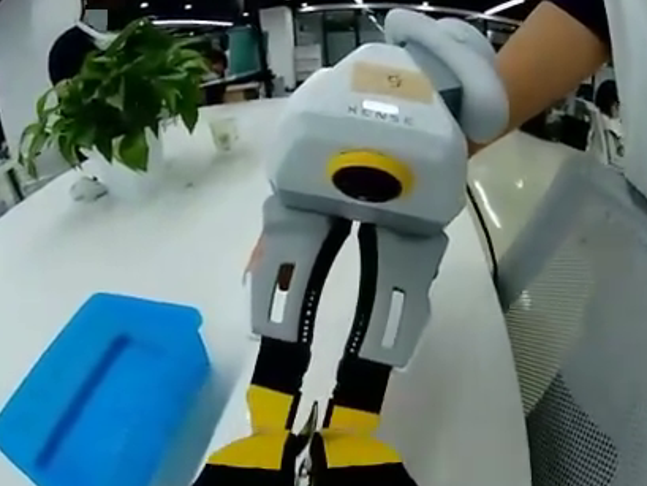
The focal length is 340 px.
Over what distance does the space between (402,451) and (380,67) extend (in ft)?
0.681

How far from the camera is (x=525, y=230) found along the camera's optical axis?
0.995 ft

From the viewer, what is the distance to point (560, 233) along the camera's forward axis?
0.259m

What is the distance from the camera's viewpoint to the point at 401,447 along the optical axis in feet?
0.596

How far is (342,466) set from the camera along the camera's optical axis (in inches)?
2.99

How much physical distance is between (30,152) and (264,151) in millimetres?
507

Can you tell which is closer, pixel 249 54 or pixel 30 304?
pixel 30 304

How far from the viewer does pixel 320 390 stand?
0.736ft

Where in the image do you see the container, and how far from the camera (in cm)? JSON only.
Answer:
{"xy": [106, 396], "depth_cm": 20.9}

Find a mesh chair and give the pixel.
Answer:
[625, 374]

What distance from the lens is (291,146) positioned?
98mm

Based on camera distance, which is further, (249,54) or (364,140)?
(249,54)

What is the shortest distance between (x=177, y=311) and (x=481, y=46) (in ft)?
0.795

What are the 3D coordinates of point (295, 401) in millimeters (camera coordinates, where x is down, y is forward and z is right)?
(68, 132, -12)

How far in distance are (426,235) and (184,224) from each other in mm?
405

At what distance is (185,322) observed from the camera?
0.229 metres

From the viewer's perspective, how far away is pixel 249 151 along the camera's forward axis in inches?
29.63

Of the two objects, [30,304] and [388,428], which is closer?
[388,428]

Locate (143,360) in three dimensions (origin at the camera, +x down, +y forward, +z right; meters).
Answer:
(0.099, 0.246, -0.156)
